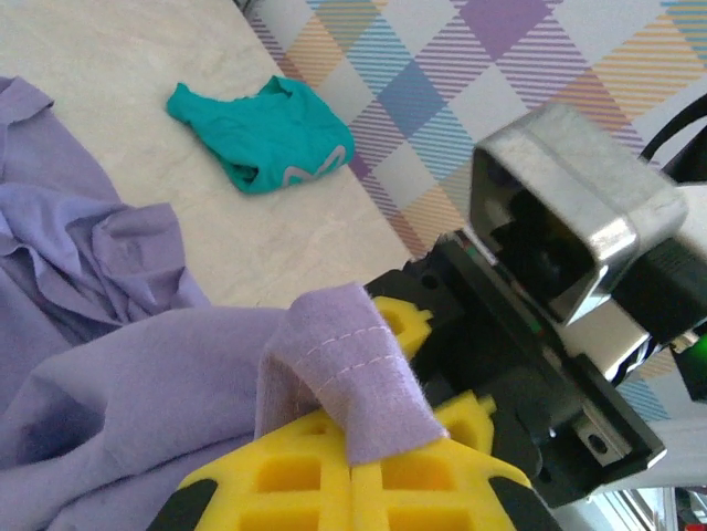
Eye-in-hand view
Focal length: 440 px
is the spot at <95, 324> more distant from the lens than the spot at <500, 21>
True or false?
Answer:
False
Need to know how much deeper the spot at <672, 509> is than the spot at <92, 70>.
Answer:
Approximately 440 mm
Which lies at a shorter distance from the camera: the spot at <668, 447> or the spot at <215, 90>?
Answer:
The spot at <668, 447>
Give the 3D distance separating the spot at <328, 224> and the spot at <215, 90>.
Answer:
Approximately 236 mm
Estimate depth: the spot at <328, 224>.
Answer:
Approximately 609 mm
In the actual world, the spot at <95, 324> is how far from the spot at <500, 21>?
Answer:
Approximately 610 mm
how far the spot at <672, 509> from the spot at <92, 70>
Answer:
Approximately 1283 mm
